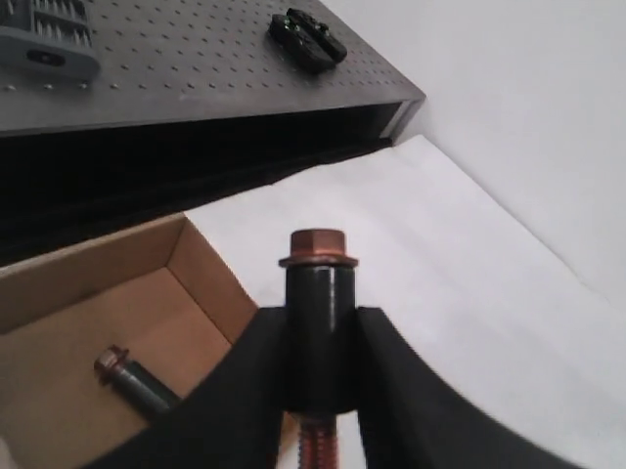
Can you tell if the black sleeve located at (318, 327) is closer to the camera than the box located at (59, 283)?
yes
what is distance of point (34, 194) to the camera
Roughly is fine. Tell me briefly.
Seen from the camera, point (34, 194) lies at a depth of 32 centimeters.
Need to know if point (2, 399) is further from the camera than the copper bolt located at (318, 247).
yes
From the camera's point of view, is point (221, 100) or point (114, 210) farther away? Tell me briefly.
Looking at point (114, 210) and point (221, 100), the one further back is point (221, 100).
